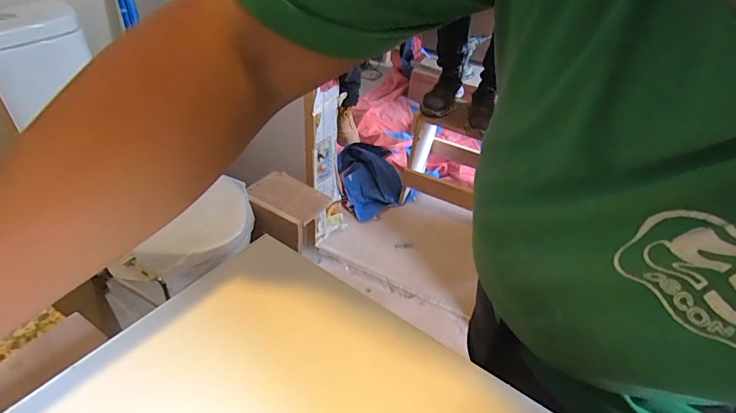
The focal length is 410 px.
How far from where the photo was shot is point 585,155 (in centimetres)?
22.5

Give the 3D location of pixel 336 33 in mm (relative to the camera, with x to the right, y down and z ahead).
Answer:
(-18, -99, 233)

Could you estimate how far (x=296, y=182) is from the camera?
1257 mm

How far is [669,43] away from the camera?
0.551 feet

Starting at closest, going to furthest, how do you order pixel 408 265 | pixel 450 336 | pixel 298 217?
pixel 298 217 → pixel 450 336 → pixel 408 265

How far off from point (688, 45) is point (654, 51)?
13mm

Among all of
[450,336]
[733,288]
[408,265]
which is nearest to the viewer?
[733,288]

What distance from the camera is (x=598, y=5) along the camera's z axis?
18.3cm

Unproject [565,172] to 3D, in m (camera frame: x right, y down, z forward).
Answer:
(0.116, -0.020, 0.239)

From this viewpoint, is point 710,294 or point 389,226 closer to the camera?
point 710,294

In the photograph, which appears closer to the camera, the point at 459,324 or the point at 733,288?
the point at 733,288

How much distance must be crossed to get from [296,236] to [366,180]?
71.4 cm

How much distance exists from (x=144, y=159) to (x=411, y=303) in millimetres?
1327

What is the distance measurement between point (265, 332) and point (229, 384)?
41 millimetres

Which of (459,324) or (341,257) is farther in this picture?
(341,257)

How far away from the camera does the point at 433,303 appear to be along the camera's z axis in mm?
1451

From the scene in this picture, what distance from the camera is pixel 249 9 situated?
23.1 centimetres

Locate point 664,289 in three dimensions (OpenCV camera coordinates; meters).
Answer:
(0.153, 0.043, 0.209)

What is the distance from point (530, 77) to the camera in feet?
0.769

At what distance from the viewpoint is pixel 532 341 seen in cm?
37.6

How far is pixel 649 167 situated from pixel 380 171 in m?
1.722

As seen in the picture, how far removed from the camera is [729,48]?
15.2cm
